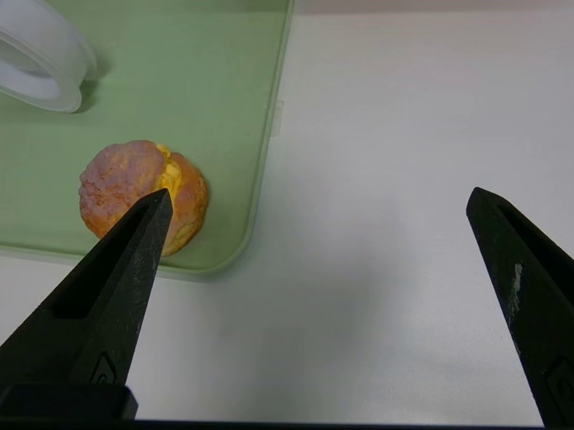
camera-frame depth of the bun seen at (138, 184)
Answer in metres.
0.22 meters.
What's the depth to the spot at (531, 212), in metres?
0.24 meters.
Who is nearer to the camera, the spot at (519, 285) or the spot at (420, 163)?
The spot at (519, 285).
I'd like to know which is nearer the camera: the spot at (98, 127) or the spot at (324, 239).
The spot at (324, 239).
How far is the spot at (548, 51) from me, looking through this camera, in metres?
0.27 meters.
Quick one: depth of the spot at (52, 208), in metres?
0.29 meters.
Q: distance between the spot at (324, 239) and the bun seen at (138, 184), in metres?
0.12 meters.
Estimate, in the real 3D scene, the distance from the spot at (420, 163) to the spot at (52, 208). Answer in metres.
0.27 meters.
